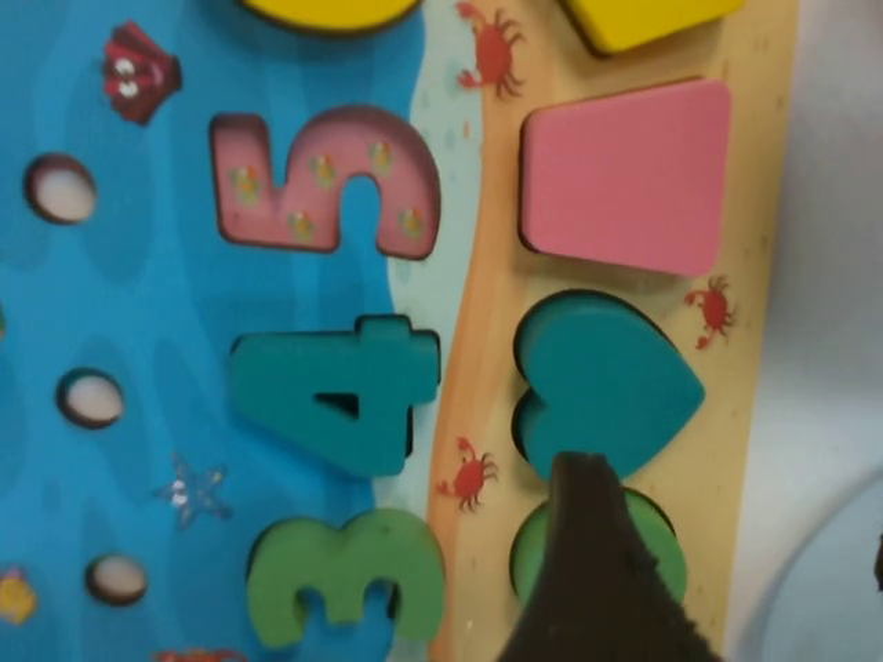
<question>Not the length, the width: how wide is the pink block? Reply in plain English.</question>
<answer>To grasp the pink block, the gripper must open about 0.04 metres.</answer>
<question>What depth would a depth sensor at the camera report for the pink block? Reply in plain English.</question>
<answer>From the lens, the pink block is about 0.15 metres away.</answer>
